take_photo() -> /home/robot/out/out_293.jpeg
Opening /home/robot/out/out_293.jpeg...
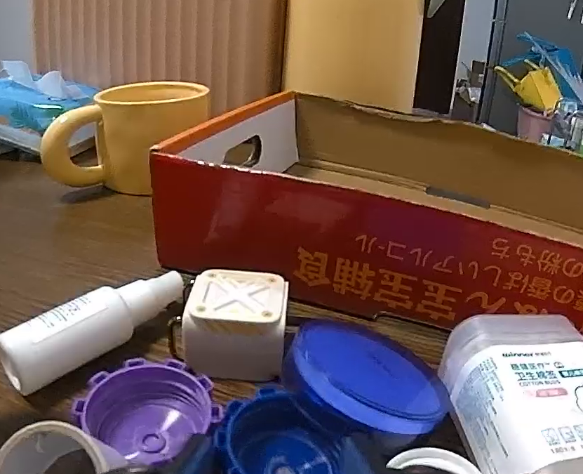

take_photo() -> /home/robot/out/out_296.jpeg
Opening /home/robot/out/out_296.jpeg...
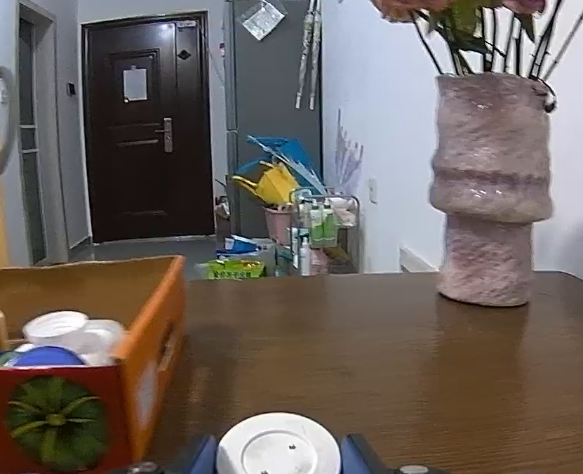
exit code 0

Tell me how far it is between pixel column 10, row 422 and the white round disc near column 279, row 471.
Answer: 18 centimetres
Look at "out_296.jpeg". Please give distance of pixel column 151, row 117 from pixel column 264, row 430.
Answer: 480 centimetres
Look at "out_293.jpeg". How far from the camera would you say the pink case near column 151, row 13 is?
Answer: 51 centimetres
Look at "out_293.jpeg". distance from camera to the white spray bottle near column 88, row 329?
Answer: 21 centimetres
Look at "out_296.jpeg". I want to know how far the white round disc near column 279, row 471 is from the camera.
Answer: 13 centimetres
